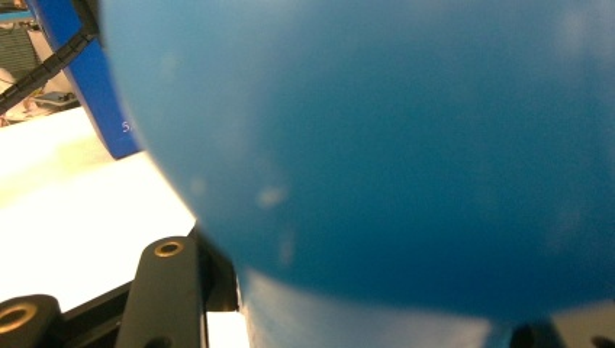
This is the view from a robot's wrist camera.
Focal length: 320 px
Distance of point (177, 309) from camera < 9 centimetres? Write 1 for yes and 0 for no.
1
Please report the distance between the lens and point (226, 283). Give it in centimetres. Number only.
8.7
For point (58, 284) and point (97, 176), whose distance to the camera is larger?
point (97, 176)
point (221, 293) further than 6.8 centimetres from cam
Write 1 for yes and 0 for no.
1
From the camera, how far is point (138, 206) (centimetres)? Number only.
25.8
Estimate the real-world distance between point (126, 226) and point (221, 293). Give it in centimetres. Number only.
18.8
